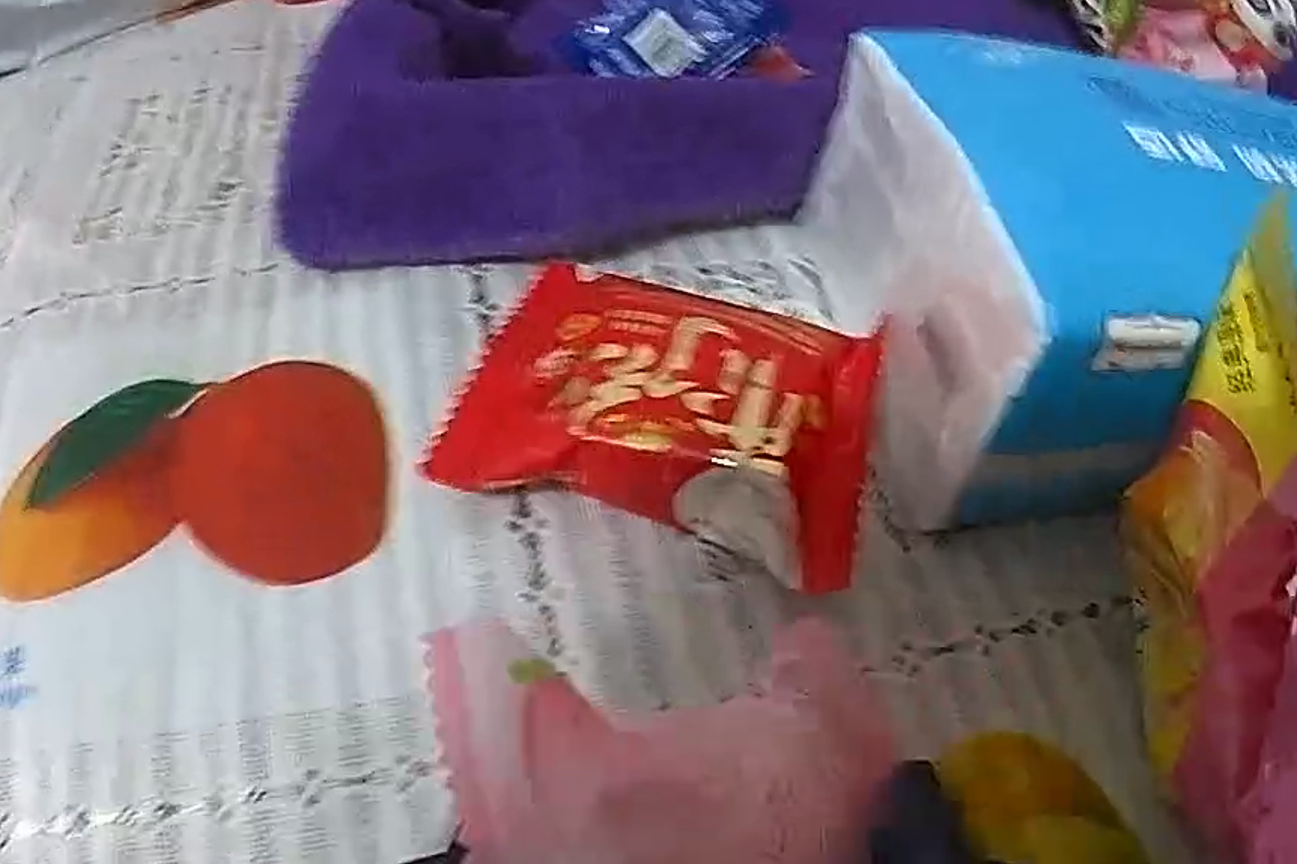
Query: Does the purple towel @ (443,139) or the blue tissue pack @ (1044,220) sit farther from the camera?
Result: The purple towel
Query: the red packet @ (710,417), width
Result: Roughly 0.039 m
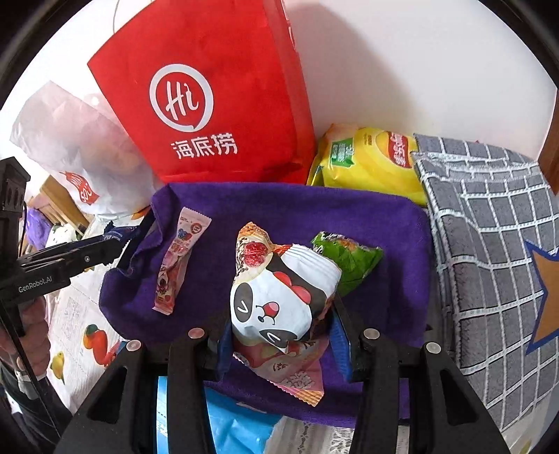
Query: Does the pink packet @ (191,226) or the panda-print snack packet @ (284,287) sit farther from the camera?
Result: The pink packet
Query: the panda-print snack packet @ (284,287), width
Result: Roughly 0.041 m
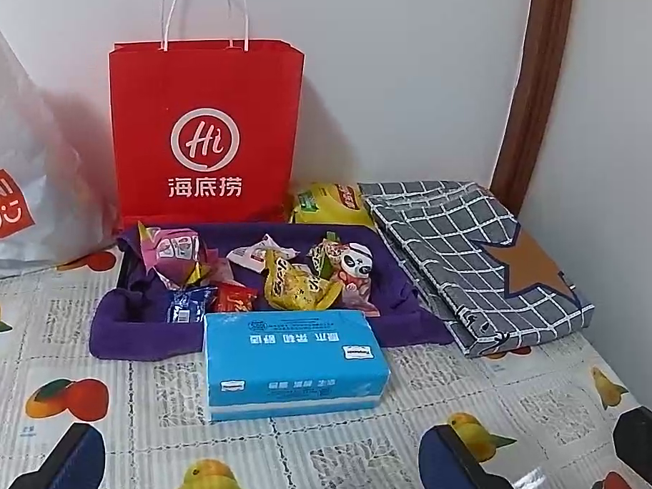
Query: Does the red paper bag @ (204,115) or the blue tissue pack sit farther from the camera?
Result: The red paper bag
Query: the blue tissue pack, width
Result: Roughly 0.092 m
